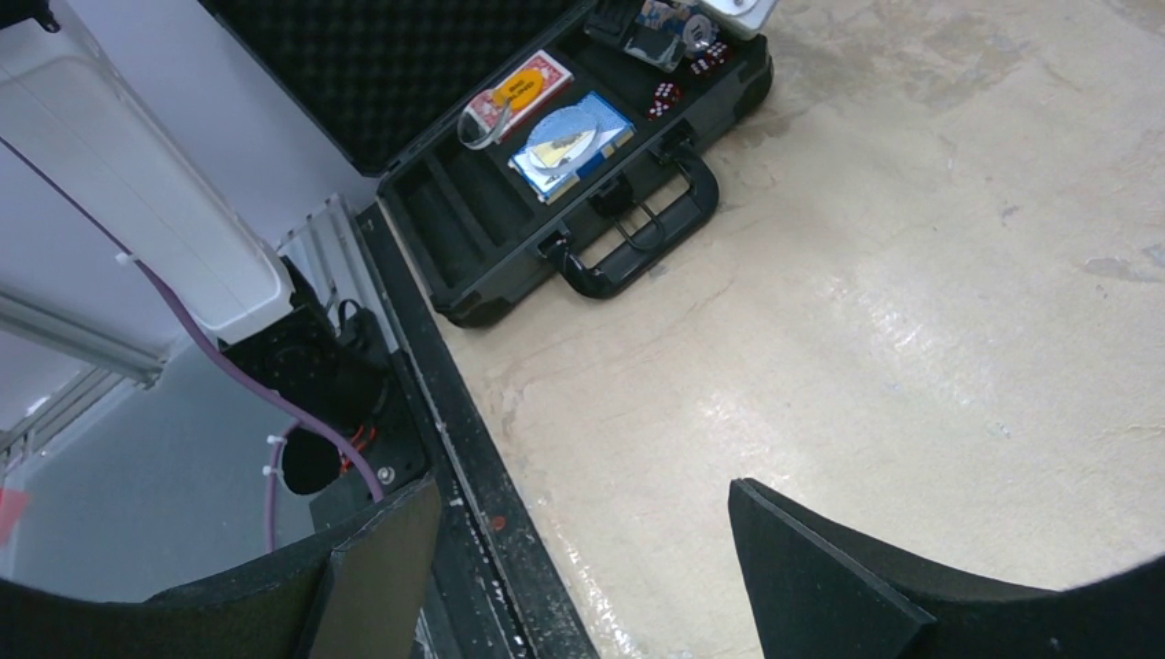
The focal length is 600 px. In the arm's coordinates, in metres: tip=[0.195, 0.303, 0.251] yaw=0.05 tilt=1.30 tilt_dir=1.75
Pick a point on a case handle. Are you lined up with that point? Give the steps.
Case handle: at (601, 282)
Spot straight below the gripper: (763, 598)
Gap right in the image ≈ -0.084 m
Gap up in the image ≈ 0.227 m
Image right, in the arm's axes = (cos(yaw), sin(yaw)) = (cos(0.05), sin(0.05)) = (0.999, 0.050)
Image up, in the arm's axes = (-sin(yaw), cos(yaw)) = (-0.050, 0.999)
Move = gap right * image right + gap up * image up = -0.084 * (0.999, 0.050) + 0.227 * (-0.050, 0.999) = (-0.095, 0.223) m
Goal = tip + move = (0.195, 0.303) + (-0.095, 0.223) = (0.100, 0.526) m
Distance to move = sqrt((-0.095)^2 + 0.223^2) = 0.242 m
Lined up (within 0.02 m)? 0.242 >= 0.02, so no
